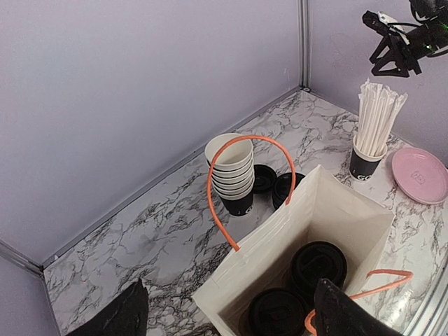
Prompt: What planar nudge makes the fingers point straight at the black lid at <277, 313>, in mm? Roughly is fine.
Response: 66 mm right and 203 mm down, then it's aligned.

Prompt: How far do the arm's fingertips sit from the paper bag at <325, 211>, in mm? Roughly is fine.
Response: 257 mm in a straight line.

